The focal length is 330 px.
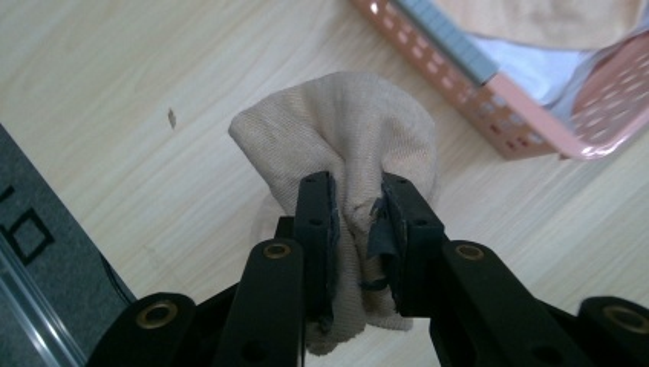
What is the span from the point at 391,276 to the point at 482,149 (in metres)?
0.198

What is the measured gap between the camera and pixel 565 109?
232 millimetres

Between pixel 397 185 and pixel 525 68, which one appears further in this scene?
pixel 525 68

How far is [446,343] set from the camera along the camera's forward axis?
0.234 feet

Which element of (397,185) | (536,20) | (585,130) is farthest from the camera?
(536,20)

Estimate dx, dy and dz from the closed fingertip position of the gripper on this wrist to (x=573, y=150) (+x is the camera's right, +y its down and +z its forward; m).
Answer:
(0.112, -0.024, 0.048)

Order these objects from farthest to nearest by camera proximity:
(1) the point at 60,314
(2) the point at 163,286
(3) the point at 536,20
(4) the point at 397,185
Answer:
(1) the point at 60,314 → (2) the point at 163,286 → (3) the point at 536,20 → (4) the point at 397,185

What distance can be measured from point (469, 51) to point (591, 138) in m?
0.083

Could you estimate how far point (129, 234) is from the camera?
0.261m

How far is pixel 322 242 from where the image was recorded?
78mm

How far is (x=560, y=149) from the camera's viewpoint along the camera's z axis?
0.162 m

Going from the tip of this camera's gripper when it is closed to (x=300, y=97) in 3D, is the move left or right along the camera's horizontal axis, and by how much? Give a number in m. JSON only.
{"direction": "left", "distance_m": 0.018}

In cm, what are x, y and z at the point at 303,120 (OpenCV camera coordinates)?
(-0.8, -2.3, 12.1)

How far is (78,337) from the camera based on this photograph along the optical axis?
0.894 meters

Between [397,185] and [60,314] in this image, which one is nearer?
[397,185]

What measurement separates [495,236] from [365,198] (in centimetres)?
19.0

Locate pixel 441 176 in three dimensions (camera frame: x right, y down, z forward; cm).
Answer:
(8.7, -0.5, 24.8)

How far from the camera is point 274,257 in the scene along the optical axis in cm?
7.0

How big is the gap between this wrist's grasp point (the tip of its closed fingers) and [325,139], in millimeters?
25

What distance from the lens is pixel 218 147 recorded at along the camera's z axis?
26.0 cm

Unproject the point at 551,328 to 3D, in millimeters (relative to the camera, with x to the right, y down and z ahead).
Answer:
(35, 22, 51)

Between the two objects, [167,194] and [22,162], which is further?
[22,162]

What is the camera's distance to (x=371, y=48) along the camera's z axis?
257 millimetres

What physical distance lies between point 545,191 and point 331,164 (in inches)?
8.18

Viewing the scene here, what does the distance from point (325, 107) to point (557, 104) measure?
0.205 metres

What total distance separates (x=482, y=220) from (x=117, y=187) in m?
0.284

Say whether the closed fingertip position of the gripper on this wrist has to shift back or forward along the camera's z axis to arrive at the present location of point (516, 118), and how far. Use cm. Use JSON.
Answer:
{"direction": "forward", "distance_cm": 7.7}
